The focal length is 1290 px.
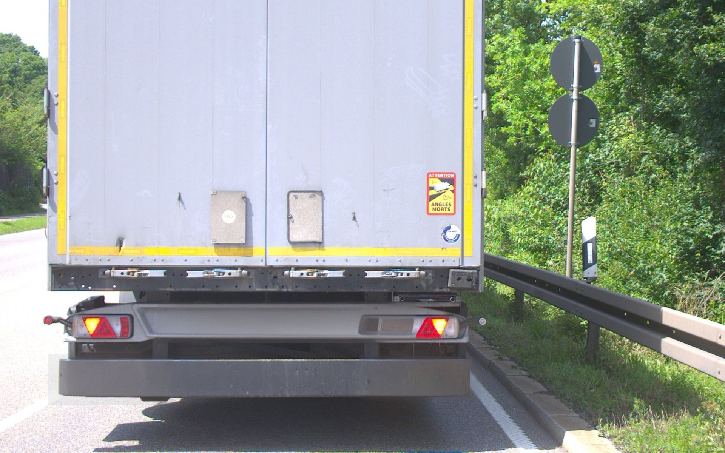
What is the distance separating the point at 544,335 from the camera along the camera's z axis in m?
13.1

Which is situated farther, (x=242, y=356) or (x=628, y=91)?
(x=628, y=91)

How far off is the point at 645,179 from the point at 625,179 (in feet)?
1.19

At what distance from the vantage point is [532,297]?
14.9 meters

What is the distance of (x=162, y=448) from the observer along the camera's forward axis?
7.94m

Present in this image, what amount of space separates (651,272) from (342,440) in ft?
26.1

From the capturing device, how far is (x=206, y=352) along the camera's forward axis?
8413 mm

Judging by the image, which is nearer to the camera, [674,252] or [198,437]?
[198,437]

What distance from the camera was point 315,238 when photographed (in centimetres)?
778

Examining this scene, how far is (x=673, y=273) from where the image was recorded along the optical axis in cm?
1513

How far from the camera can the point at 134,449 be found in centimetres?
784

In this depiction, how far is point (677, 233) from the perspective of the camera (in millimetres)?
15345

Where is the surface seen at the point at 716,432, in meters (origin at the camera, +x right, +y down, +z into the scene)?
(2.03, 1.19, 7.39)

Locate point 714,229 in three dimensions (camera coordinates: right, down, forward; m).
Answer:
(4.11, 0.08, 14.99)

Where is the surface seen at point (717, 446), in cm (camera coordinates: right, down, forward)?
(198, 124, 716)

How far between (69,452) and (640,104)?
1515 centimetres

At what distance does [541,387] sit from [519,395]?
184 mm

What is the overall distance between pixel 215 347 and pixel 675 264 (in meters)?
9.51

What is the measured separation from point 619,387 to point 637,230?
27.6 feet

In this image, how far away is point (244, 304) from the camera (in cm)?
1170

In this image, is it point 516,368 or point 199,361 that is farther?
point 516,368

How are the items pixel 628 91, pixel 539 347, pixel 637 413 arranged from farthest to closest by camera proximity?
1. pixel 628 91
2. pixel 539 347
3. pixel 637 413

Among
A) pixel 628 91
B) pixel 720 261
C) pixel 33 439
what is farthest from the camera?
pixel 628 91
